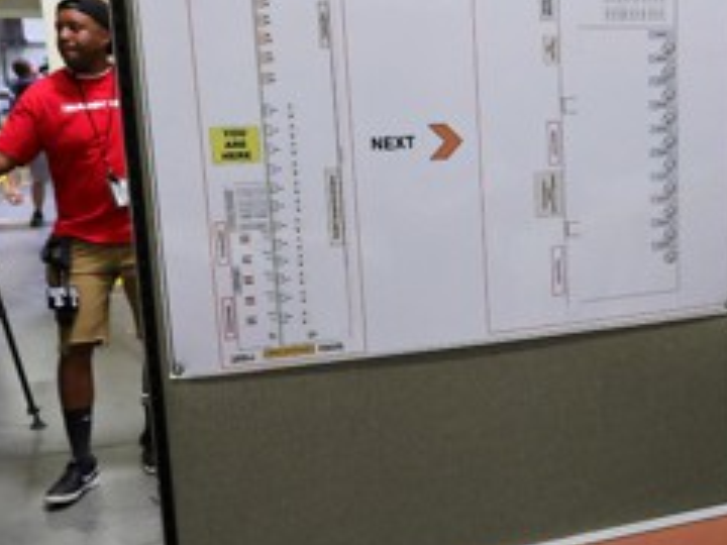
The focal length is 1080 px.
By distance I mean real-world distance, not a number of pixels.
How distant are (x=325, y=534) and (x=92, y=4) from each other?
8.17 ft

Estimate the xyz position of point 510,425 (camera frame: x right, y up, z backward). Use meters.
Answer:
(0.23, -0.23, -1.60)

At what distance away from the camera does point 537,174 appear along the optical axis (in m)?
1.52

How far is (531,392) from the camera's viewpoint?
1596 mm

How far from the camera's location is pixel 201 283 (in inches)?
57.4

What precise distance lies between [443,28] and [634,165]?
13.6 inches

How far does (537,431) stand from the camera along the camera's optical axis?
1611mm

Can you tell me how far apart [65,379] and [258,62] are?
2741 mm

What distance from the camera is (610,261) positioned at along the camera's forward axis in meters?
1.57

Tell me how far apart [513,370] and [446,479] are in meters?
0.18

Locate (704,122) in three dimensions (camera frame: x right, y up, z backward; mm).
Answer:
(515, 227, -1554)

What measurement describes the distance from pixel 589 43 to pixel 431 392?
544 millimetres

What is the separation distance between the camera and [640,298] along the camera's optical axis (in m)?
1.59

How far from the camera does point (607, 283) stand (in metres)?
1.58

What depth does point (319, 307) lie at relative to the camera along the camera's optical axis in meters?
1.50

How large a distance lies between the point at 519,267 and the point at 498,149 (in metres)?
0.17

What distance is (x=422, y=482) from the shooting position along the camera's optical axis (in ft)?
5.22

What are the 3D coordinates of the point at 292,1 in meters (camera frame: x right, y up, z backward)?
(-0.07, 0.34, -1.40)
